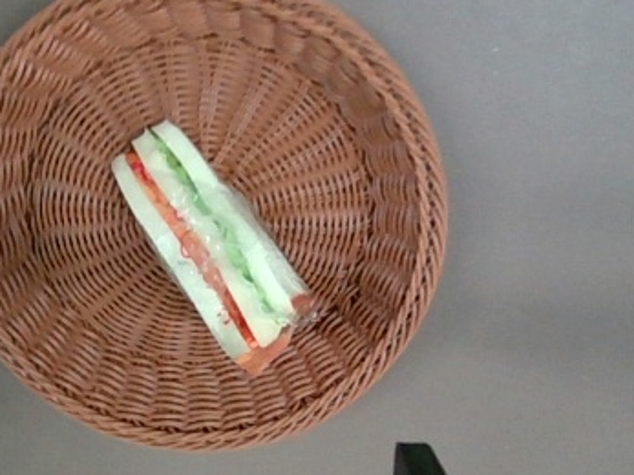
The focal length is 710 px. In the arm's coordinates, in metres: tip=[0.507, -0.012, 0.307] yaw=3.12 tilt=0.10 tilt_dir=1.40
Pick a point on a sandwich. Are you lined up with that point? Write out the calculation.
Sandwich: at (214, 243)
Spot straight below the gripper: (225, 214)
Gap right in the image ≈ -0.006 m
Gap up in the image ≈ -0.014 m
Image right, in the arm's axes = (cos(yaw), sin(yaw)) = (cos(3.12), sin(3.12)) = (-1.000, 0.022)
Image up, in the arm's axes = (-sin(yaw), cos(yaw)) = (-0.022, -1.000)
Move = gap right * image right + gap up * image up = -0.006 * (-1.000, 0.022) + (-0.014) * (-0.022, -1.000) = (0.006, 0.014) m
New position = tip + move = (0.507, -0.012) + (0.006, 0.014) = (0.513, 0.002) m
Distance to move = sqrt(0.006^2 + 0.014^2) = 0.015 m
Lined up (within 0.02 m)? 0.015 < 0.02, so yes
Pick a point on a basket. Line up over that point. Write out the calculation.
Basket: at (57, 243)
Spot straight below the gripper: (225, 214)
Gap right in the image ≈ -0.112 m
Gap up in the image ≈ -0.037 m
Image right, in the arm's axes = (cos(yaw), sin(yaw)) = (cos(3.12), sin(3.12)) = (-1.000, 0.022)
Image up, in the arm's axes = (-sin(yaw), cos(yaw)) = (-0.022, -1.000)
Move = gap right * image right + gap up * image up = -0.112 * (-1.000, 0.022) + (-0.037) * (-0.022, -1.000) = (0.113, 0.035) m
New position = tip + move = (0.507, -0.012) + (0.113, 0.035) = (0.620, 0.023) m
Distance to move = sqrt(0.113^2 + 0.035^2) = 0.118 m
Lined up already (within 0.02 m)? 0.118 >= 0.02, so no
